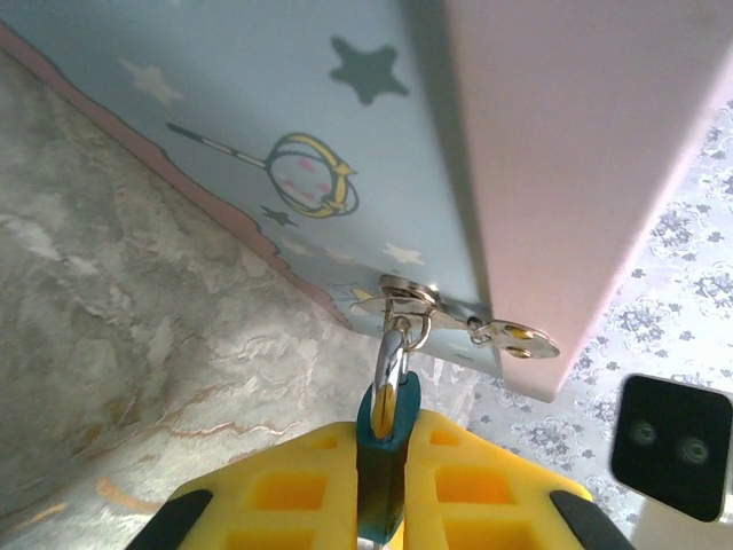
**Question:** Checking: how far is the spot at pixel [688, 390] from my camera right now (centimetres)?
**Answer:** It's 15 centimetres away.

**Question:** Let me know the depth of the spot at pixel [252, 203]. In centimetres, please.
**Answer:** Its depth is about 8 centimetres.

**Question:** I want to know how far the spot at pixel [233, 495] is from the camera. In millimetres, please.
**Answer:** It's 63 millimetres away.

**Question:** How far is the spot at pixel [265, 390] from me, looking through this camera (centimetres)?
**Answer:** The depth is 13 centimetres.

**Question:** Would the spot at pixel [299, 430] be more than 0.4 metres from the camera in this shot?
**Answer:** No.

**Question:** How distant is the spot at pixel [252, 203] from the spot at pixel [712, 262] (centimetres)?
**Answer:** Straight line: 59 centimetres.

